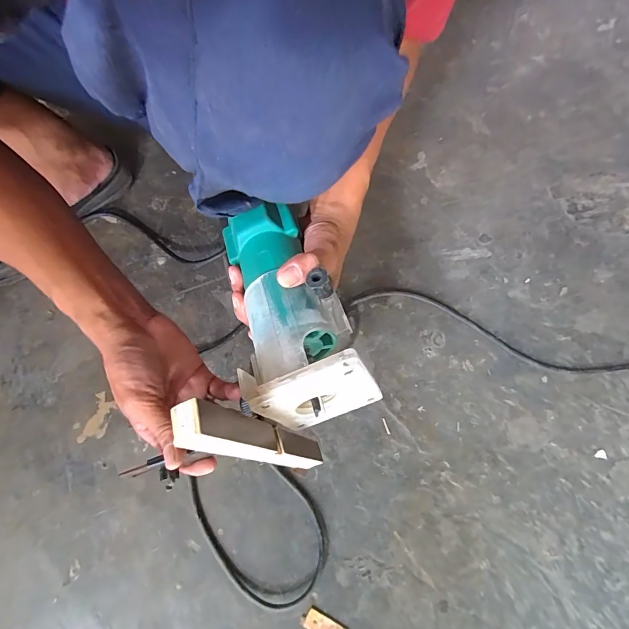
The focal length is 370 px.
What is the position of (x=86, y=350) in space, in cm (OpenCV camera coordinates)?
(-32.0, 5.0, 49.6)

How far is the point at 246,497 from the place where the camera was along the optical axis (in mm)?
457

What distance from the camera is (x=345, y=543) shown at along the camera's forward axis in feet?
1.493

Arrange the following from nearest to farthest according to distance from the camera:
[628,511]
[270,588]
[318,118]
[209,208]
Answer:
[318,118]
[209,208]
[270,588]
[628,511]

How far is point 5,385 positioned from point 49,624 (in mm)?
294

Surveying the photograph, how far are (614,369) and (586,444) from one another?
0.353 ft

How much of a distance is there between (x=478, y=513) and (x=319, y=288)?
384mm

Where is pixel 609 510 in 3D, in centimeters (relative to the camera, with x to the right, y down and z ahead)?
(36.0, 24.0, 48.0)

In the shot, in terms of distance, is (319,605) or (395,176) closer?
(319,605)

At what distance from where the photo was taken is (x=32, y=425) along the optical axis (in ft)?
1.517

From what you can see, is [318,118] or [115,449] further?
[115,449]

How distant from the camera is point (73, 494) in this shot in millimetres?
447

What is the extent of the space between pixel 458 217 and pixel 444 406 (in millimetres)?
284

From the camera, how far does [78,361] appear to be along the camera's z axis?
492 millimetres

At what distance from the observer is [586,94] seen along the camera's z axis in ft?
2.118

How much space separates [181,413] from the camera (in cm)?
19.5

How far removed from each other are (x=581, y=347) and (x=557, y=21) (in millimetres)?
584

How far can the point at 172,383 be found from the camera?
1.074 ft

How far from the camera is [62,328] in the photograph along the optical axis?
0.502m

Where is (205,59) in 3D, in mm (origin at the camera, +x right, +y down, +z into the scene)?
(-39, -89, 128)

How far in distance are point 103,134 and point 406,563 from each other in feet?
2.481

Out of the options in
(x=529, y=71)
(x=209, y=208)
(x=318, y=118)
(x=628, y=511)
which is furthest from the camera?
(x=529, y=71)

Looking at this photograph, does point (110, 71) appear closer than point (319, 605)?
Yes
